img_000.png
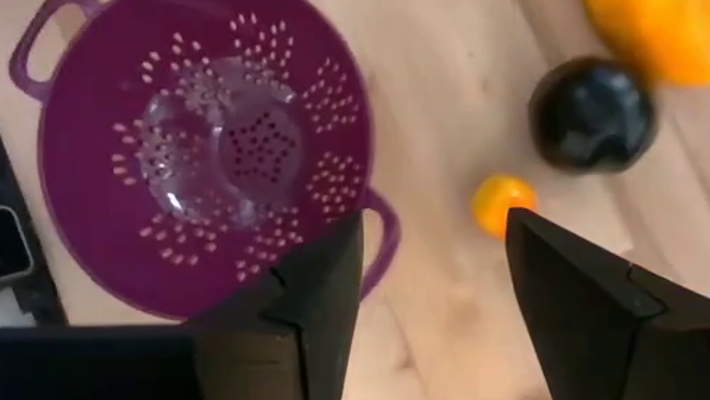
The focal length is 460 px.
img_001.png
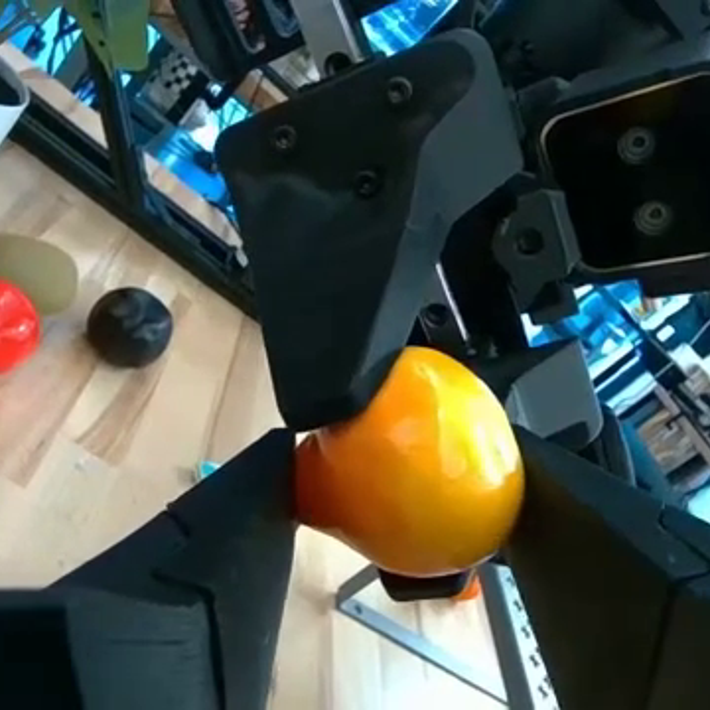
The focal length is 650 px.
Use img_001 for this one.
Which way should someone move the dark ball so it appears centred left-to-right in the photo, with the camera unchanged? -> Right.
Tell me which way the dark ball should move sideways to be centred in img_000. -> Left.
